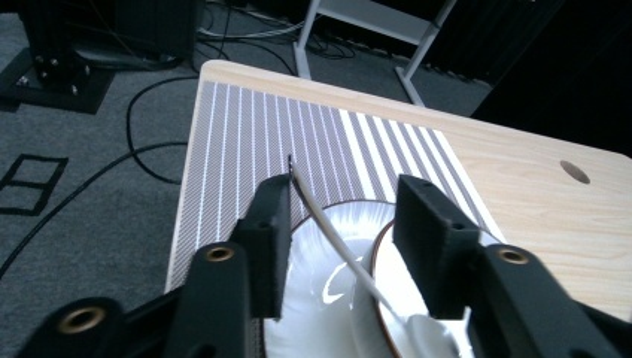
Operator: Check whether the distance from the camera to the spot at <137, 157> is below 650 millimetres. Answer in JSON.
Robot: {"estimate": false}
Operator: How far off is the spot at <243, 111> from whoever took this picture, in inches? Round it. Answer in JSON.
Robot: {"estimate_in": 13}
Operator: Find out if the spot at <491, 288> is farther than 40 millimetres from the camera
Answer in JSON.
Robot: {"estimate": true}
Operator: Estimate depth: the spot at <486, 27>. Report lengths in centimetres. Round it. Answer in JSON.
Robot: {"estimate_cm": 229}
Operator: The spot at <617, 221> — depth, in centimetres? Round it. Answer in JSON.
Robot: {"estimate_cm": 43}
